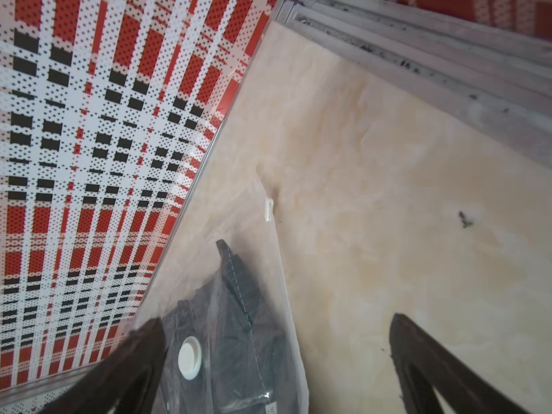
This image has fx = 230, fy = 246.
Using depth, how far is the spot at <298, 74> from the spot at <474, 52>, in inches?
approx. 7.9 inches
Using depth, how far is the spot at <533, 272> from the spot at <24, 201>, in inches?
approx. 27.0 inches
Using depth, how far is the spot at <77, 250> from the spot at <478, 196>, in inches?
approx. 28.5 inches
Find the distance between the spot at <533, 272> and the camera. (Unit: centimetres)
approx. 15.6 centimetres
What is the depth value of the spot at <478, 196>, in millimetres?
approx. 181 millimetres
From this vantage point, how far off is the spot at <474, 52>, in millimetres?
approx. 207 millimetres
